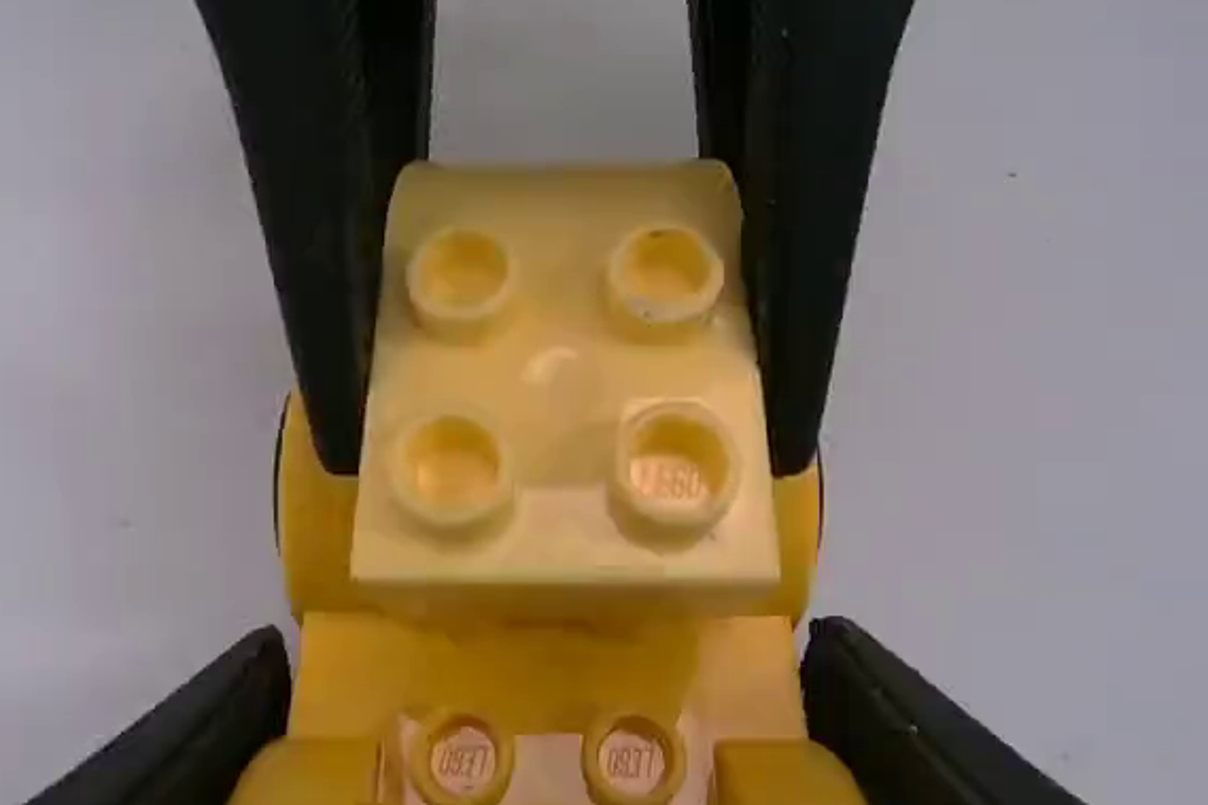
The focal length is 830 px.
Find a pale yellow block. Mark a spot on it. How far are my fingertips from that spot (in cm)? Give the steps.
Where the fingertips would meet: pixel (551, 670), depth: about 9.5 cm
Pale yellow block: pixel (550, 372), depth: about 7.2 cm
Ahead = object depth - fingertip depth = 7.2 - 9.5 = -2.3 cm
Right of the fingertips: about 0.0 cm
Down from the fingertips: about -3.4 cm
Straight-line distance = sqrt(ahead^2 + right^2 + down^2) = sqrt((-2.3)^2 + 0.0^2 + (-3.4)^2) = 4.1 cm
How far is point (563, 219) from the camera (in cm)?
7.9
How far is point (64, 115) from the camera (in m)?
0.155
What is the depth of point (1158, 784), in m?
0.097
